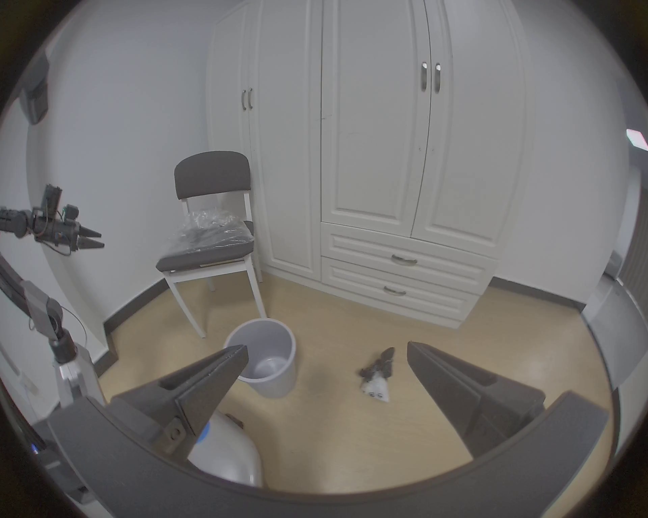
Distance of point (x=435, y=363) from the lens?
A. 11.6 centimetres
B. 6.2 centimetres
B. 6.2 centimetres
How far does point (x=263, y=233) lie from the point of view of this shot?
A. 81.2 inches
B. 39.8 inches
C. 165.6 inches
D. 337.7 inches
B. 39.8 inches
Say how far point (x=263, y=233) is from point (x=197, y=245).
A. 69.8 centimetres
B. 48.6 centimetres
B. 48.6 centimetres
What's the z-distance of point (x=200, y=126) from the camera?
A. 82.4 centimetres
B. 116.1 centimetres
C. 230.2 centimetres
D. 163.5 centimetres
A. 82.4 centimetres
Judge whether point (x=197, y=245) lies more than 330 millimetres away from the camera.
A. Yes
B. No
A. Yes
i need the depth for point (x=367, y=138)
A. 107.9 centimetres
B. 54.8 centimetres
B. 54.8 centimetres
